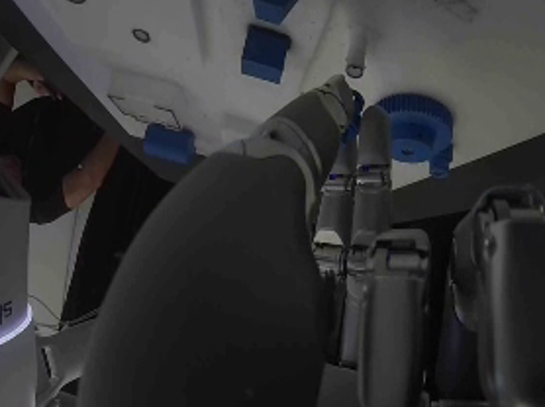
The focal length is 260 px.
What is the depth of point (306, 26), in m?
0.112
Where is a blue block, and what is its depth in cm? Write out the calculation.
Pixel: (265, 49)
Edge pixels: (243, 49), (285, 60)
Size in pixels = √((285 - 243)² + (60 - 49)²) = 43 px
Physical size ≈ 2.0 cm
Depth = focal length × physical size / size in pixels = 260 × 2.0 / 43 = 12.1 cm
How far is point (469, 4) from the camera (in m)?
0.081
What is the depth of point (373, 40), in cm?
11.6
